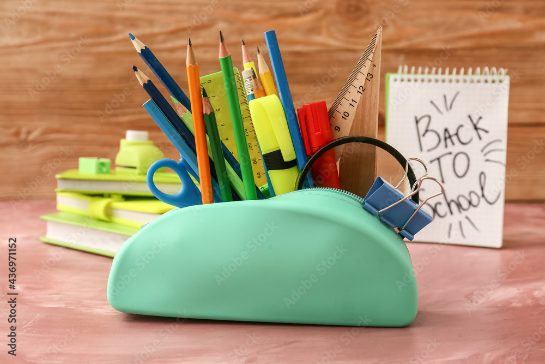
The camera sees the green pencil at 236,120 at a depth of 44 centimetres.
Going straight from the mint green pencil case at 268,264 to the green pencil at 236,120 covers 10 centimetres.
